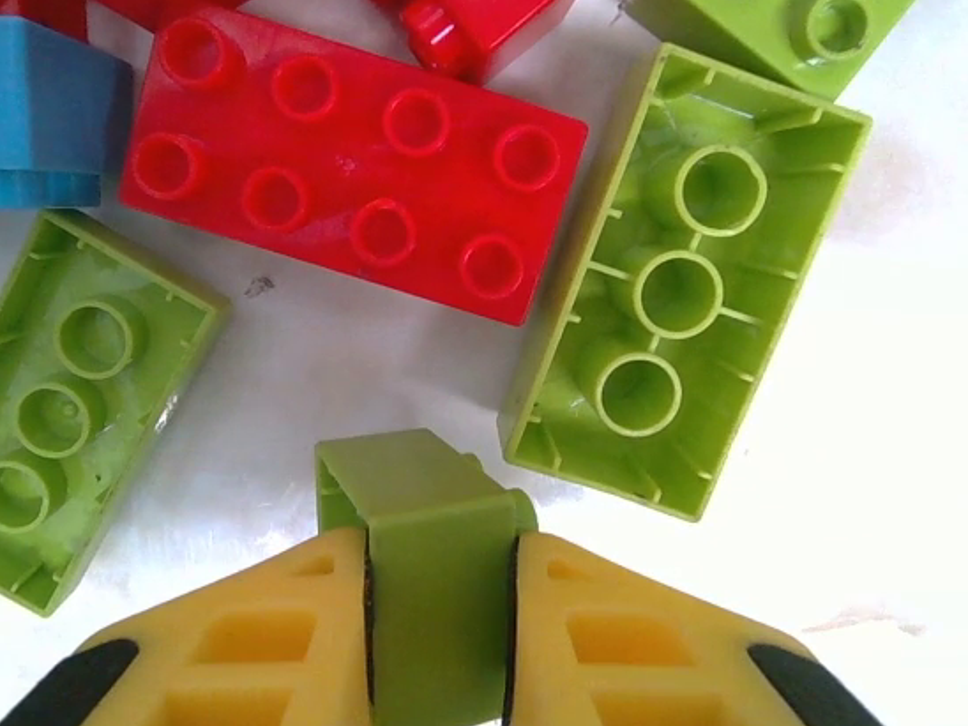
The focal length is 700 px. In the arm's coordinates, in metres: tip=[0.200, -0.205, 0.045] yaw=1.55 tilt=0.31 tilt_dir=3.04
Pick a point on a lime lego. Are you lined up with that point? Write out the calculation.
Lime lego: pixel (415, 490)
Going straight down, the gripper lands at: (442, 570)
Gap right in the picture ≈ -0.004 m
Gap up in the picture ≈ 0.013 m
Picture right, in the arm's axes = (cos(yaw), sin(yaw)) = (cos(1.55), sin(1.55)) = (0.021, 1.000)
Picture up, in the arm's axes = (-sin(yaw), cos(yaw)) = (-1.000, 0.021)
Move = gap right × picture right + gap up × picture up = -0.004 × (0.021, 1.000) + 0.013 × (-1.000, 0.021) = (-0.013, -0.004) m
Target = tip + move = (0.200, -0.205) + (-0.013, -0.004) = (0.187, -0.209) m
Length of the move = √((-0.013)² + (-0.004)²) = 0.014 m
Lined up (within 0.02 m)? 0.014 < 0.02, so yes
